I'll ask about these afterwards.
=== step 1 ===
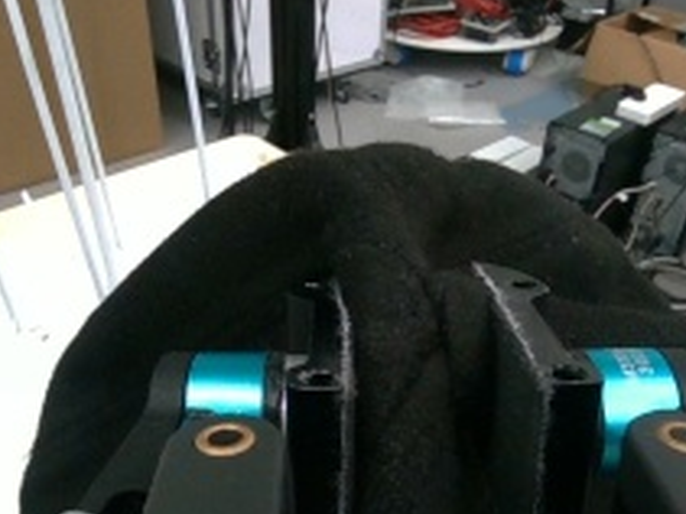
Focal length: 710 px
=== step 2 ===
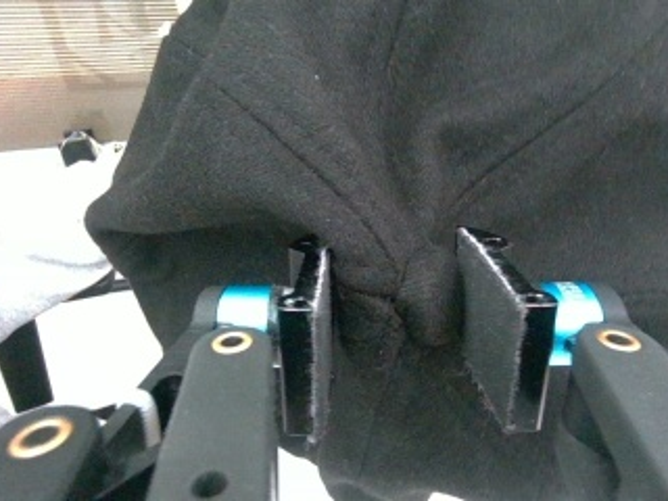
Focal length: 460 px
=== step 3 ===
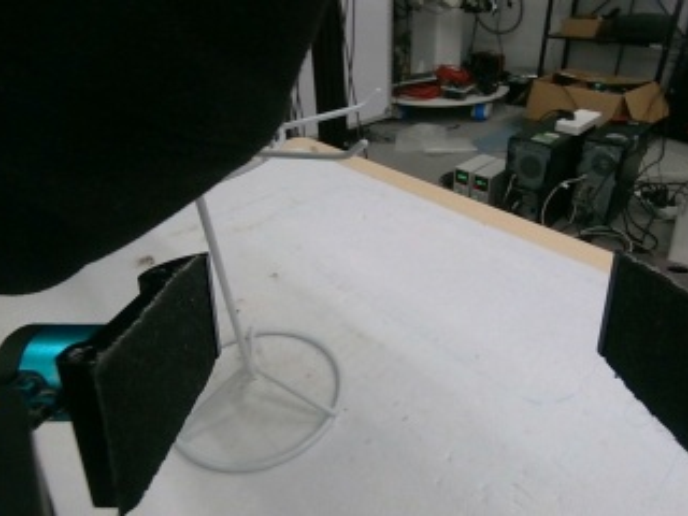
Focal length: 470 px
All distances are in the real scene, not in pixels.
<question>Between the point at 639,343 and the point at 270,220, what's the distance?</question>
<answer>54.1 cm</answer>
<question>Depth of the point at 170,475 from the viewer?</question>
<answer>31.0 cm</answer>
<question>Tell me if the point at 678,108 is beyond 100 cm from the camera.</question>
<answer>Yes</answer>
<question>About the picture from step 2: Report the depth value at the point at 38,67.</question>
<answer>249.2 cm</answer>
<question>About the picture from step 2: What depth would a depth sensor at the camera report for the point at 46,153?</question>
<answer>262.1 cm</answer>
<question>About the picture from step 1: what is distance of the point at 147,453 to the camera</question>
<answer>7.2 cm</answer>
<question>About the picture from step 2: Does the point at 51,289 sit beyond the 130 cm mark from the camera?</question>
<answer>No</answer>
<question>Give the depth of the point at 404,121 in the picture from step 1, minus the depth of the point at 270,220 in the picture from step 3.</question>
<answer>207.2 cm</answer>
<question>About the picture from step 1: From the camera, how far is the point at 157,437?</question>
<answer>7.5 cm</answer>
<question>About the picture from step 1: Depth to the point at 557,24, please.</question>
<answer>333.4 cm</answer>
